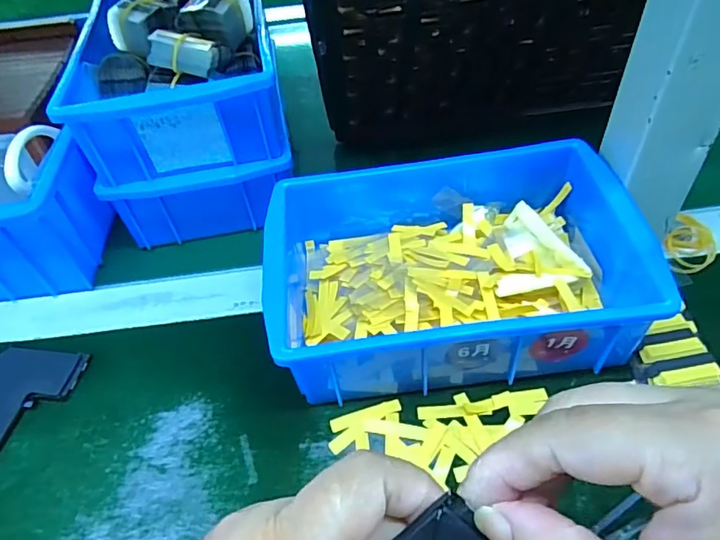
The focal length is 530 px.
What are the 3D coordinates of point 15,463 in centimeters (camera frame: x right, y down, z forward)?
(-18.9, 10.6, 28.9)

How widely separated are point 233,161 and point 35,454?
0.207m

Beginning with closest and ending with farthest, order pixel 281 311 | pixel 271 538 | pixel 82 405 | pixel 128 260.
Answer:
pixel 271 538 → pixel 281 311 → pixel 82 405 → pixel 128 260

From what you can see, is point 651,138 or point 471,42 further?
point 471,42

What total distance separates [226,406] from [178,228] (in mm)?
148

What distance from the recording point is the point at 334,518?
0.138 m

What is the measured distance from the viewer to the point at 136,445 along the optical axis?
0.957 ft

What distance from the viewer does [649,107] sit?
0.264 metres

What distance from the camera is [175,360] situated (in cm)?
33.0

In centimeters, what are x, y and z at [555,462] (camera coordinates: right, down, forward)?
(5.1, 5.0, 13.8)

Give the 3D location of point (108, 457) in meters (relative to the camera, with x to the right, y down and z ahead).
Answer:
(-0.137, 0.102, 0.288)

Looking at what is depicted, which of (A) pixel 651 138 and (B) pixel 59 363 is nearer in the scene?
(A) pixel 651 138

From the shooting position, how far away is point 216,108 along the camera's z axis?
1.051 ft

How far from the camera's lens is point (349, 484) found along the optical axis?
0.145 meters

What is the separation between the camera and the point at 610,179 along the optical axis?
0.987 feet

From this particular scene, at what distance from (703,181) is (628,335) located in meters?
2.339

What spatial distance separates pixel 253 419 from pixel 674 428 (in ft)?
0.733

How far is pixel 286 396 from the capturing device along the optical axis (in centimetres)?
30.4

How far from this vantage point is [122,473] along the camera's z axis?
281 mm

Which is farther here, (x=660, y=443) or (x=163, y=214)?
(x=163, y=214)

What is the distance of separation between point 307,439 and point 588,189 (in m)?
0.218

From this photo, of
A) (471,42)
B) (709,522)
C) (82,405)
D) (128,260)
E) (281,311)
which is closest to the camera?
(709,522)

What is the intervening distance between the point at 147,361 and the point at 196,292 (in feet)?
0.186
